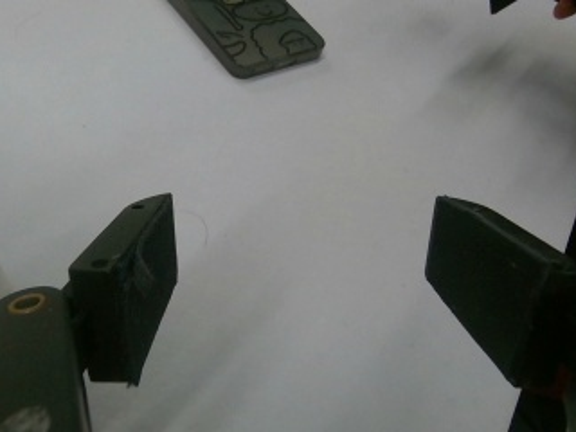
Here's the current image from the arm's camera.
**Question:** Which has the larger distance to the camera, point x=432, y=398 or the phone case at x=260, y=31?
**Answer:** the phone case at x=260, y=31

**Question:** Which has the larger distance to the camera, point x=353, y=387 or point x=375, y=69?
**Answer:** point x=375, y=69

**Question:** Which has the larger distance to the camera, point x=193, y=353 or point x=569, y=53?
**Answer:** point x=569, y=53

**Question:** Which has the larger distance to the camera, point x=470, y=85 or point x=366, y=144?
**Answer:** point x=470, y=85

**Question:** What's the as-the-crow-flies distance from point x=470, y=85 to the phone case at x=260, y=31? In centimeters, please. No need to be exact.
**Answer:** approx. 17 centimeters

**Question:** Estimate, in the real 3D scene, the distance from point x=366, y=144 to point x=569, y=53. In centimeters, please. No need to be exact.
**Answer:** approx. 28 centimeters

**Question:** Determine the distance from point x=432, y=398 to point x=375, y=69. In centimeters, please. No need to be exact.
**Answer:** approx. 23 centimeters

